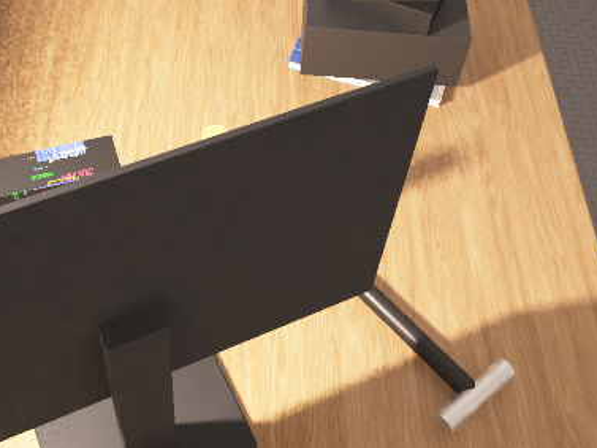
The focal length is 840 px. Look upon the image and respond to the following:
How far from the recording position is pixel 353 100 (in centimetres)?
63.3

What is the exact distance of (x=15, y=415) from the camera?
2.505 feet

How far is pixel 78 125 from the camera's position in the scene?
3.919ft

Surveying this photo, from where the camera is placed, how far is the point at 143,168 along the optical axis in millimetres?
574

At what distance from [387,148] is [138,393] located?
1.064 feet

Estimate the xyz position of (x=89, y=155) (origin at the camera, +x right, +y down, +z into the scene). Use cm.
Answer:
(-24.8, -8.0, 97.9)

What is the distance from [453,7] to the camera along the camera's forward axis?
124.5 cm

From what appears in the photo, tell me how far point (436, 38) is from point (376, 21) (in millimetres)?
89

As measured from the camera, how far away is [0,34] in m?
1.290

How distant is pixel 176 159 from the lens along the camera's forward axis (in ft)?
1.916

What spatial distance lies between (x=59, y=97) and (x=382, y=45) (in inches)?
19.07

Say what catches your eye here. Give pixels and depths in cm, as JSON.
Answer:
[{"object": "monitor", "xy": [70, 284], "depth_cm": 64.1}, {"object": "hammer", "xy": [442, 364], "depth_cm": 100.6}]

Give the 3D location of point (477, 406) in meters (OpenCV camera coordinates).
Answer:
(0.200, 0.204, 0.984)

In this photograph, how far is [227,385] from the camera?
0.979m
